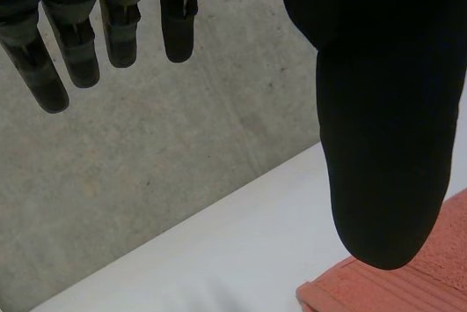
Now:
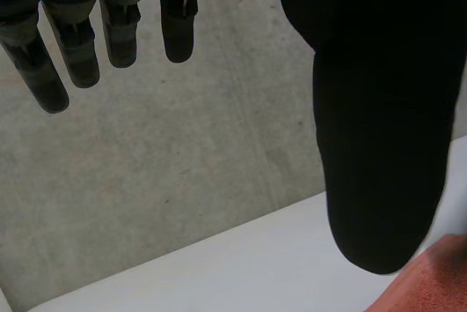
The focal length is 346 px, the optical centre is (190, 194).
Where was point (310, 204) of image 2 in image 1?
[292, 164]
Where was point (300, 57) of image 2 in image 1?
[260, 17]
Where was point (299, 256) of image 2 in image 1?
[286, 214]
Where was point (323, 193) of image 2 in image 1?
[303, 153]
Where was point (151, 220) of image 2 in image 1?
[135, 205]
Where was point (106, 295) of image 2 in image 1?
[100, 286]
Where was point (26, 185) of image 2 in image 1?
[1, 188]
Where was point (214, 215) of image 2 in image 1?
[197, 190]
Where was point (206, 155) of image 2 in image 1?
[180, 131]
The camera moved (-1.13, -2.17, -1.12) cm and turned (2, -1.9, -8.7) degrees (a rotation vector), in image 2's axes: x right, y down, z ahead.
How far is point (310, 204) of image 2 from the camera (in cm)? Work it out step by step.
Same point in image 1: (292, 164)
Lens distortion: small
With the camera's turn undone = (292, 164) rotated by (-2, 1.9, 8.7) degrees = (307, 193)
Disparity in y = 193 - 204 = -11 px
Pixels from centre = 193 - 194 = -1 px
Depth = (focal length · move down - pixels from centre · move ahead) / disparity = (346 · (-2.17) - (-1) · (-1.12)) / (-11) = (-750.82 - 1.12) / (-11) = -751.94 / (-11) = 68.4 cm
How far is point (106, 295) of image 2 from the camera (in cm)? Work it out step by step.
Same point in image 1: (100, 286)
Lens distortion: small
With the camera's turn undone = (100, 286) rotated by (-2, 1.9, 8.7) degrees = (98, 284)
Disparity in y = 284 - 295 = -11 px
Pixels from centre = 284 - 194 = 90 px
Depth = (focal length · move down - pixels from centre · move ahead) / disparity = (346 · (-2.17) - 90 · (-1.12)) / (-11) = (-750.82 - (-100.8)) / (-11) = -650.02 / (-11) = 59.1 cm
